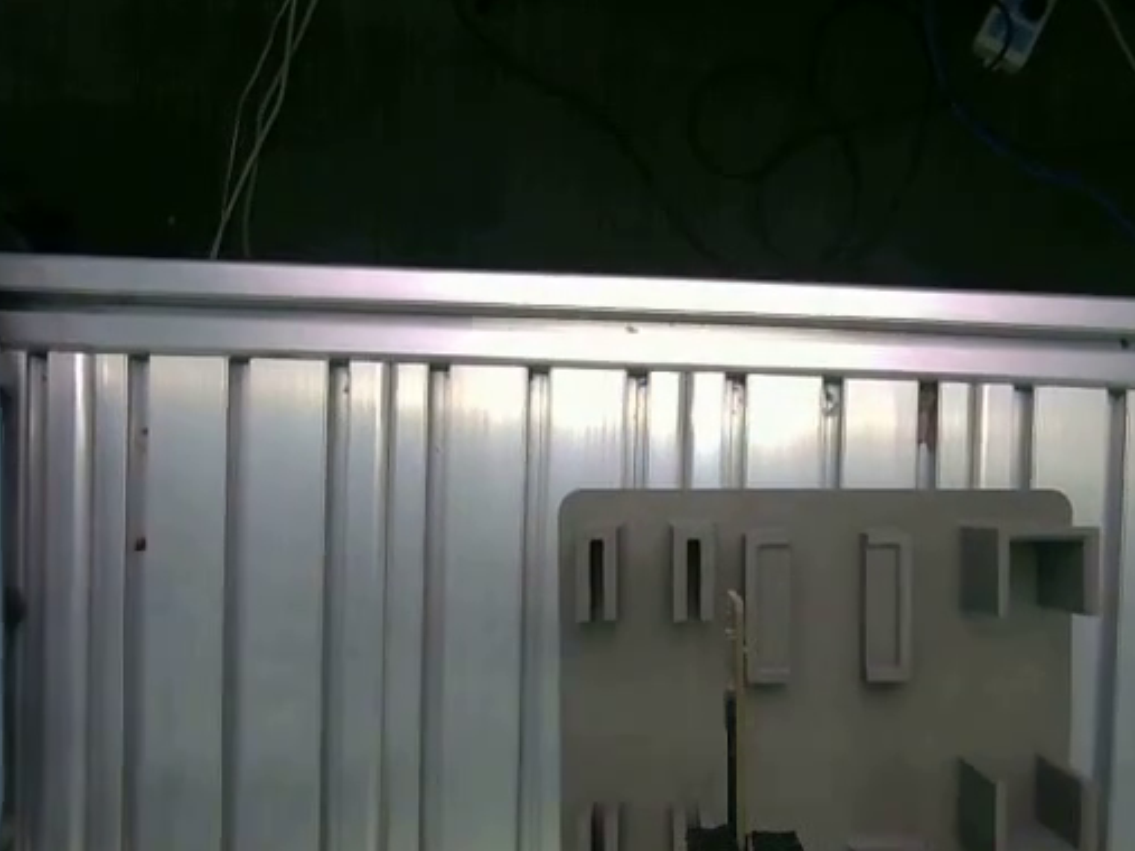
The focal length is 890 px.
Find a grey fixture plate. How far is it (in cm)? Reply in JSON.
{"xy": [898, 693], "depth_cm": 35.7}
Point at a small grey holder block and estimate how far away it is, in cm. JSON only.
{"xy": [1033, 823], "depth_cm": 35.2}
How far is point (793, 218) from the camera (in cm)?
119.6
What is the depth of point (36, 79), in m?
1.163
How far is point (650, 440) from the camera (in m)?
0.360
